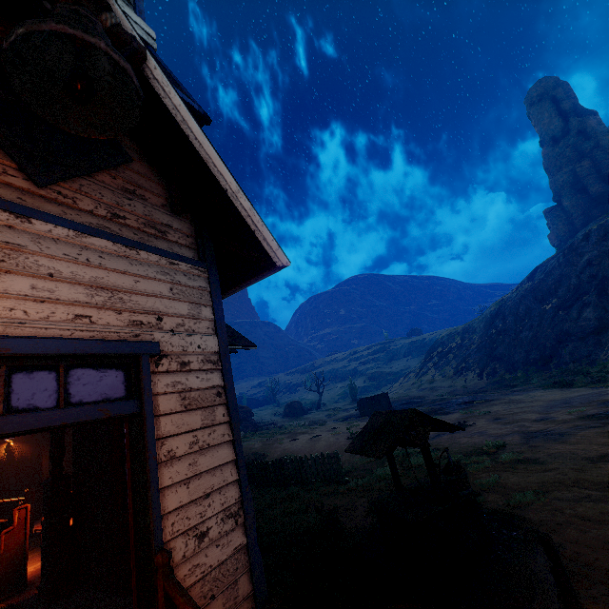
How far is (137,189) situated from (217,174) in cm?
101

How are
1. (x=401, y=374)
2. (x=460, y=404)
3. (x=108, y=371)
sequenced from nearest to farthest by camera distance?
(x=108, y=371)
(x=460, y=404)
(x=401, y=374)

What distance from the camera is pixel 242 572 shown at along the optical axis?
316 cm

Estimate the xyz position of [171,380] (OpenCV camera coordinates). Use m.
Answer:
(-1.42, 0.81, 3.26)

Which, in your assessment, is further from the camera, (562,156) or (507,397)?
(562,156)

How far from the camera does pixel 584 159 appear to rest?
43594 millimetres

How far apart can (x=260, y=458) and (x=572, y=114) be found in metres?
65.1

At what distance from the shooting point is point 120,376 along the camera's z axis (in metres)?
5.15

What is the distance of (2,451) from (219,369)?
46.1ft

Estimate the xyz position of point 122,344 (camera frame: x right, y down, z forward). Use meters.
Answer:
(-1.69, 0.37, 2.82)

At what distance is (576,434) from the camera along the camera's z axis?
959cm

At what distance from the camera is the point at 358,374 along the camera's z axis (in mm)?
77188

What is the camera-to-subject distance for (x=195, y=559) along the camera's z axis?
2836 millimetres

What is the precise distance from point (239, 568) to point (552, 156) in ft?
214

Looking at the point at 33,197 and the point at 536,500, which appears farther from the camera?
the point at 536,500

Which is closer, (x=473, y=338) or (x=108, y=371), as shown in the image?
(x=108, y=371)

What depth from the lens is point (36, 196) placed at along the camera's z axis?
2.84 meters

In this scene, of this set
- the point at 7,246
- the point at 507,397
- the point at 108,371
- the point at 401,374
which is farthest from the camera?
the point at 401,374

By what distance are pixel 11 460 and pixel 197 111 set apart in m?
15.0

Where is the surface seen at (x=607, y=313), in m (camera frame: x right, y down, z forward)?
(24.74, 0.74, 24.86)

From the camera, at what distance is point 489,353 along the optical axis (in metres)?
35.1

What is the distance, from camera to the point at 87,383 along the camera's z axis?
18.7 feet

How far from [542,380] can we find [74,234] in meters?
31.9
